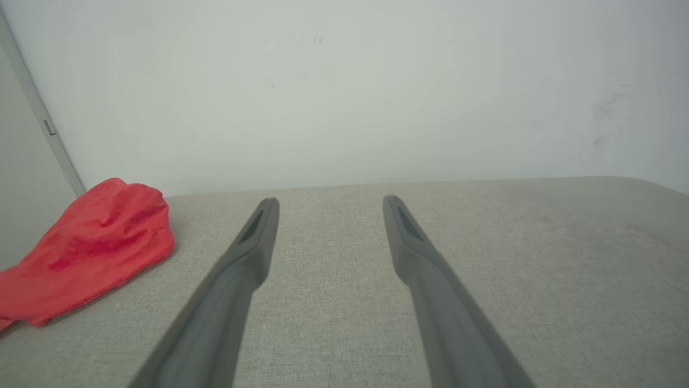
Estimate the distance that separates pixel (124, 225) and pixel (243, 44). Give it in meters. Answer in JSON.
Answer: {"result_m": 0.433}
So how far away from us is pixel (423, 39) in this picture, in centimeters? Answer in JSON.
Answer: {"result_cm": 56.3}
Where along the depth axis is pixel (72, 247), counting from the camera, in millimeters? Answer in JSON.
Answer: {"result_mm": 295}
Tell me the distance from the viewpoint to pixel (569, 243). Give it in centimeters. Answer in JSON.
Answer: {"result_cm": 31.3}
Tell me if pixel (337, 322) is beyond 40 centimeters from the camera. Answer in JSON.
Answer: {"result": false}
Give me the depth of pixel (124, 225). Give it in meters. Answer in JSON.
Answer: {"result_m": 0.297}
